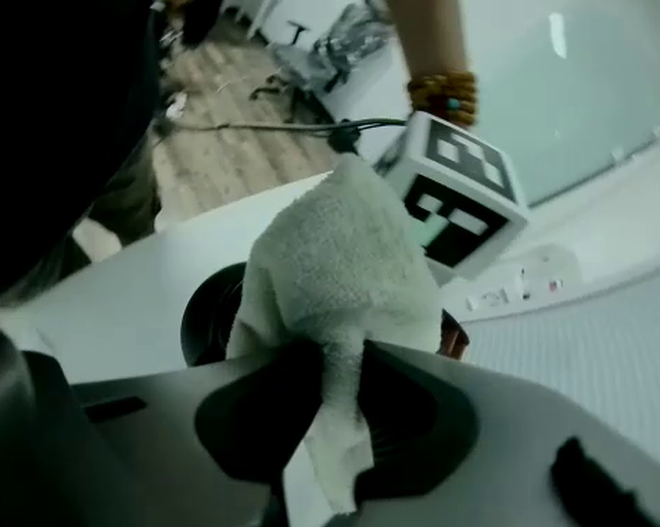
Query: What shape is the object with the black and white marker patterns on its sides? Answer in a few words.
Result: A cube
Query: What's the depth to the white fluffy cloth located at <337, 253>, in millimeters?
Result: 87 millimetres.
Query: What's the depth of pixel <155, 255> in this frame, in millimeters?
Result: 253 millimetres.
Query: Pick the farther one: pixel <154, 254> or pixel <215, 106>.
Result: Pixel <215, 106>.
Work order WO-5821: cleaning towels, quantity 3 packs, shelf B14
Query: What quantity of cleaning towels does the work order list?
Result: The work order lists 3 packs of cleaning towels.
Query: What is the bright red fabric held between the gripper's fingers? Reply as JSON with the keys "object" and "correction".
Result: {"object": "fluffy cloth", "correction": "The fabric is not bright red; it is a pale, whitish colour."}
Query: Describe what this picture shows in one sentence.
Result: A gripper with dark fingers holds a pale, fluffy cloth over a white table, with a person's arm, a marker-covered object and an office chair on a wooden floor beyond.
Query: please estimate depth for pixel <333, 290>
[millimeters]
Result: 89 millimetres.
